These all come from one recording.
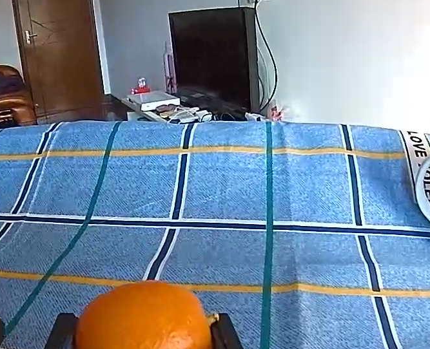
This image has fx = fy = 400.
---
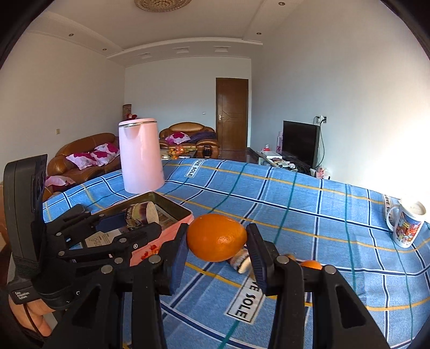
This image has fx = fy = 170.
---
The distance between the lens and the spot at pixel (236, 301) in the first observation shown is 23.7 centimeters.
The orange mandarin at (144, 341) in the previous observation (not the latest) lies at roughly 9.2 centimeters from the camera.
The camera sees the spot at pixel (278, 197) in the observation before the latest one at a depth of 33.6 centimeters.
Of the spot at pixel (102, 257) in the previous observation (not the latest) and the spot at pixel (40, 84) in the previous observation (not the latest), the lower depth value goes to the spot at pixel (102, 257) in the previous observation (not the latest).
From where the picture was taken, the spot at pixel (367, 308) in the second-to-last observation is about 22.9 centimeters away.
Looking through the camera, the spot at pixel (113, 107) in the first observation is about 427.0 centimeters away.
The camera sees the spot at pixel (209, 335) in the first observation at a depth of 10.1 centimeters.
